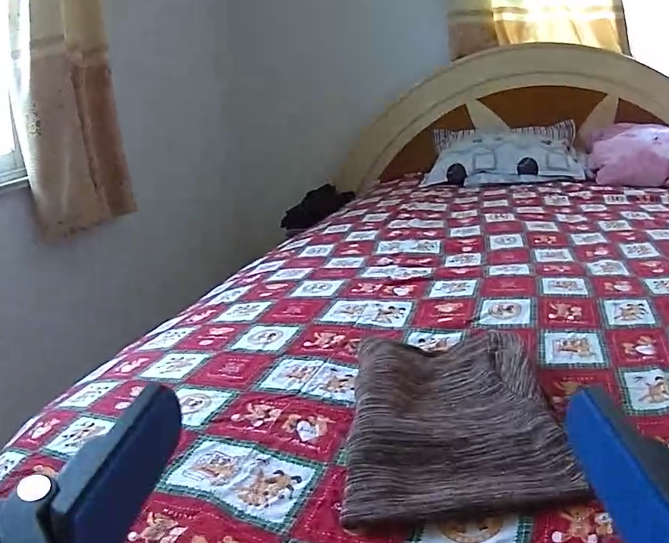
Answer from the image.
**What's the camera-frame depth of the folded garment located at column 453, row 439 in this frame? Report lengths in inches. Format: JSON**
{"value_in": 14.7}

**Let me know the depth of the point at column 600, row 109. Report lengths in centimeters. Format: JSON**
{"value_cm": 158.4}

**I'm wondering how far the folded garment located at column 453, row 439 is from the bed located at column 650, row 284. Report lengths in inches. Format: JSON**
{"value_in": 20.1}

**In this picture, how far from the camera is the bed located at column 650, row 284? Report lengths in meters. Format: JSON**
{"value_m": 0.640}

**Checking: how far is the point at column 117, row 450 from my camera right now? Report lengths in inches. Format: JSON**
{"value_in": 3.3}

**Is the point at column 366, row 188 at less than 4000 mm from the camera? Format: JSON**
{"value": true}

